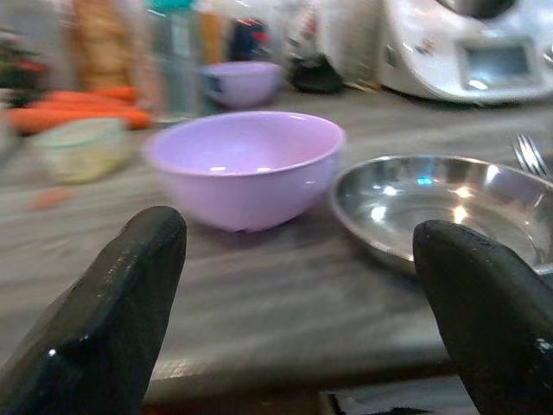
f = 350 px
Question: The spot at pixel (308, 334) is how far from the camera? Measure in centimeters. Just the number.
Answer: 17.4

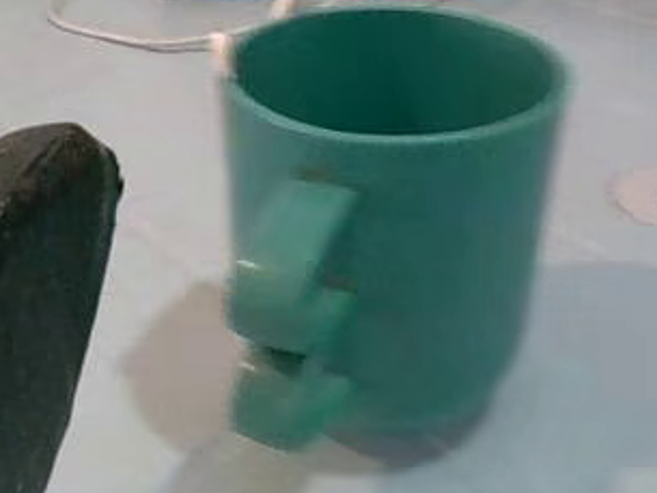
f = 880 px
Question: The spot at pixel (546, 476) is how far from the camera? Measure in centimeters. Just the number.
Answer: 21.8

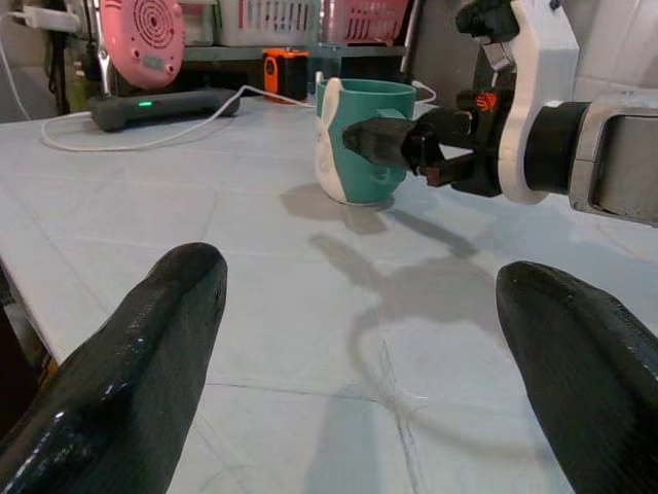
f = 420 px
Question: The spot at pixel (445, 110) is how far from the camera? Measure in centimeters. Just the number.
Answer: 24.5

